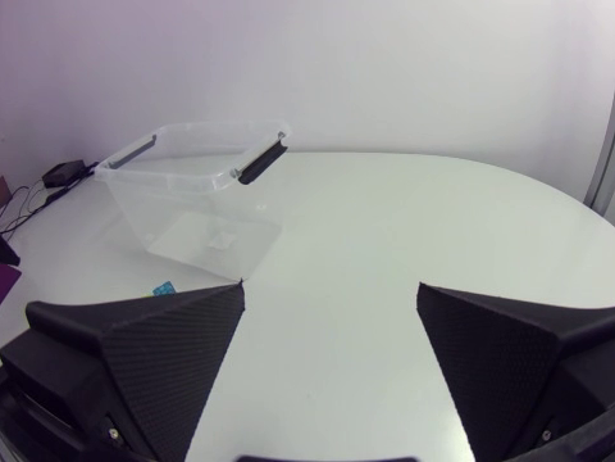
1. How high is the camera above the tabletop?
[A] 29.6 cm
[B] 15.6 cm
A
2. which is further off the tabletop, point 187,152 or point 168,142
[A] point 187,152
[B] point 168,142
B
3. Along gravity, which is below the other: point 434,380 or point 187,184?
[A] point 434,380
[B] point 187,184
A
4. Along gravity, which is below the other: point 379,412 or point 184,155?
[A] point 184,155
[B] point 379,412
B
